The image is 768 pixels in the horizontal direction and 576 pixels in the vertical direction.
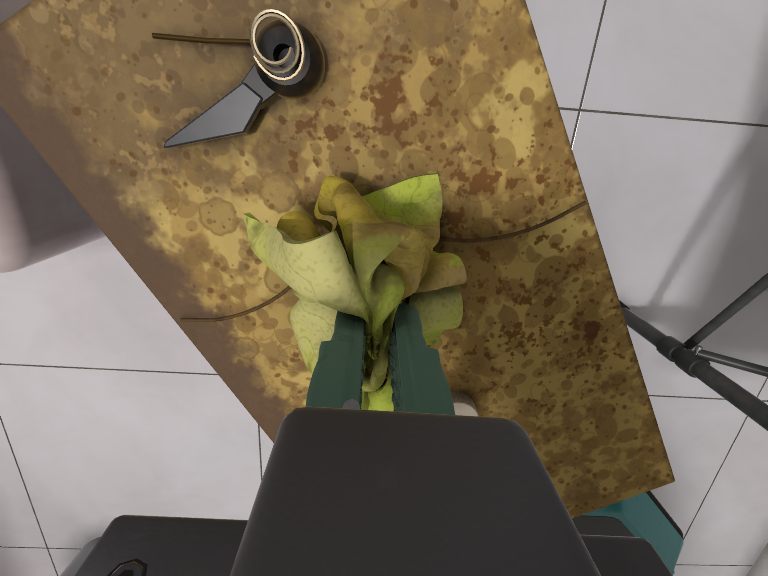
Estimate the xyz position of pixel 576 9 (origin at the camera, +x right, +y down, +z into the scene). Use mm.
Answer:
(211, -305, 423)

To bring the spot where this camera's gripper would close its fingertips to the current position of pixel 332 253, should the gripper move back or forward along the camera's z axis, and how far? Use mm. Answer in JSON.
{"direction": "back", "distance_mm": 37}

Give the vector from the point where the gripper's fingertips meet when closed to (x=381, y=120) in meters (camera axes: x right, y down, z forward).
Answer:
(0.002, -0.104, 0.039)

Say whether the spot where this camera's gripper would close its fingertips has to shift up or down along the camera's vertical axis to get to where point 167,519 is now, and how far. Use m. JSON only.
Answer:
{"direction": "down", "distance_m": 0.020}

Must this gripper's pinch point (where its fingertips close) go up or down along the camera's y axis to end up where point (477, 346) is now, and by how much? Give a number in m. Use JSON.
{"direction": "down", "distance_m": 0.026}

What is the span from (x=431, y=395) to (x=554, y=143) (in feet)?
0.571

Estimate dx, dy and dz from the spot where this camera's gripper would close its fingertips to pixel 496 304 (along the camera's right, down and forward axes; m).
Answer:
(0.075, -0.003, 0.081)

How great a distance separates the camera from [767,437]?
655 mm

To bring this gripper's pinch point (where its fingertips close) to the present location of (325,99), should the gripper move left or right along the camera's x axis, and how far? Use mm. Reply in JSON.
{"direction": "left", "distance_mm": 28}

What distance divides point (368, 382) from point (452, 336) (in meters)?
0.112

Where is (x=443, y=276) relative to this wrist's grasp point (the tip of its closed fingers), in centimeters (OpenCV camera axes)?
(2.9, -1.9, 0.2)

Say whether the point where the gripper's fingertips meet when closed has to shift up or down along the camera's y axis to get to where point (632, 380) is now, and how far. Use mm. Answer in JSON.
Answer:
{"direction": "down", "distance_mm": 52}

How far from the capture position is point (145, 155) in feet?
0.692

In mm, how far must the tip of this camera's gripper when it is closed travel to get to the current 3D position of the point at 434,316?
27

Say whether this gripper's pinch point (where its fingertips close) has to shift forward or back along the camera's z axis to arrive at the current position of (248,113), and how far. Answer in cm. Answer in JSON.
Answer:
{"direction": "forward", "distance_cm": 2.4}

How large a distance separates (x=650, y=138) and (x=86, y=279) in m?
0.753

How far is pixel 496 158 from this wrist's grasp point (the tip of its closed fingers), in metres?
0.118

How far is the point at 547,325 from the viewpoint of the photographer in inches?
10.05

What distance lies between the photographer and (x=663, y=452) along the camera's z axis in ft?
0.979

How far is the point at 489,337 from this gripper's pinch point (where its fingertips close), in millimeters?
117
